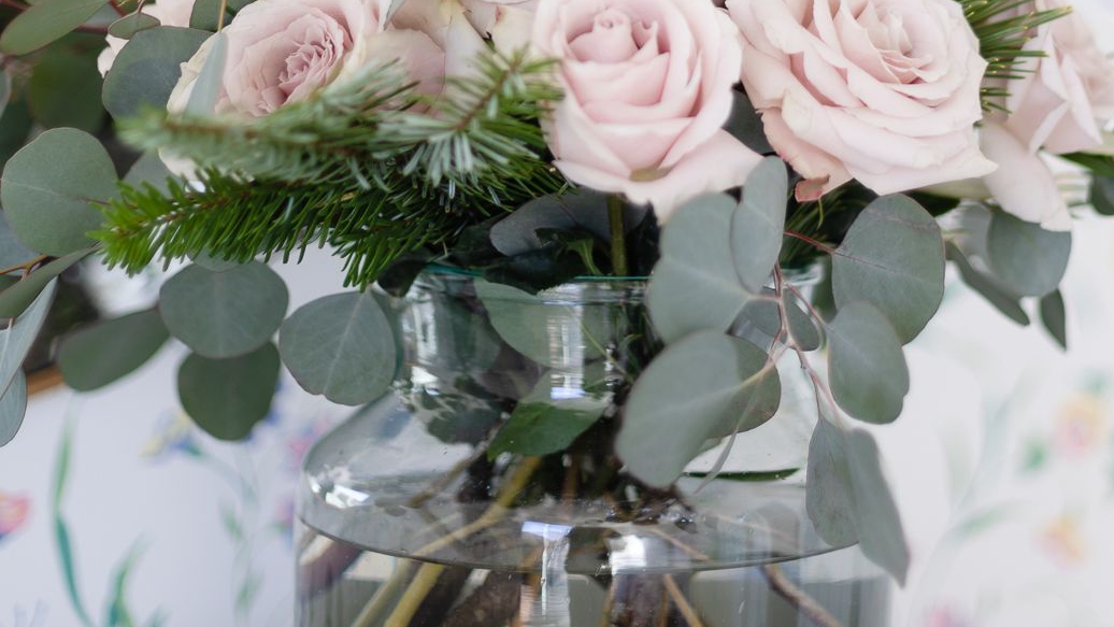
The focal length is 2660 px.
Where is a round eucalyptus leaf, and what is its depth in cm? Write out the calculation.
Pixel: (854, 496)
Edges: (817, 423), (898, 582)
Size in pixels = sqrt((898 - 817)^2 + (582 - 423)^2) = 178 px
True size: about 5.1 cm
Distance = focal length * true size / size in pixels = 2660 * 5.1 / 178 = 76.2 cm
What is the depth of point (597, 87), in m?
0.708
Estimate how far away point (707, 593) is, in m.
0.793
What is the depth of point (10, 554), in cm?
98.2
